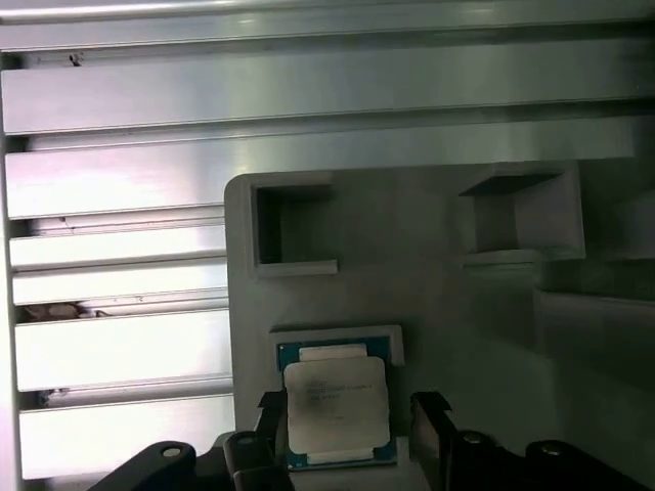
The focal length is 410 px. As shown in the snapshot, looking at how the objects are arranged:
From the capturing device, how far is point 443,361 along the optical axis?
0.610 ft

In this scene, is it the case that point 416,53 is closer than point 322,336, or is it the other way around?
point 322,336

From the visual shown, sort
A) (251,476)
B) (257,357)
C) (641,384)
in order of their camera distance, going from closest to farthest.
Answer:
(251,476) < (641,384) < (257,357)

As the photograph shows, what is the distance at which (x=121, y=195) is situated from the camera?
0.19m

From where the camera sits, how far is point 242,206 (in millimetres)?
185

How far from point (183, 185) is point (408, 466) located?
0.17m

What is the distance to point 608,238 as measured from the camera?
0.618 feet

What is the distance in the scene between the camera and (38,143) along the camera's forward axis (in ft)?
0.62

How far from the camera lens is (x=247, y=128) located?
19.3 centimetres

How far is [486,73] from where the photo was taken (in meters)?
0.20

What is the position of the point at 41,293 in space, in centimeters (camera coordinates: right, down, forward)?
(-13.3, 2.0, 18.7)

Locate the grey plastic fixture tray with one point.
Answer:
[430,287]

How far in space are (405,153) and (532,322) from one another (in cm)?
9.9

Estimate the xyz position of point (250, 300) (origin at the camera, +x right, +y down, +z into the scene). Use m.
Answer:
(-0.035, 0.022, 0.183)

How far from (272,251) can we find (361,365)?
0.06 m

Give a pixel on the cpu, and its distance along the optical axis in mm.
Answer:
(337, 402), 169 mm

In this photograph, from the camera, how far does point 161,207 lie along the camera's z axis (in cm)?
18.8

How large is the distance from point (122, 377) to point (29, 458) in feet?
0.18

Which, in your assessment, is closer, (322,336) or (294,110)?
(322,336)
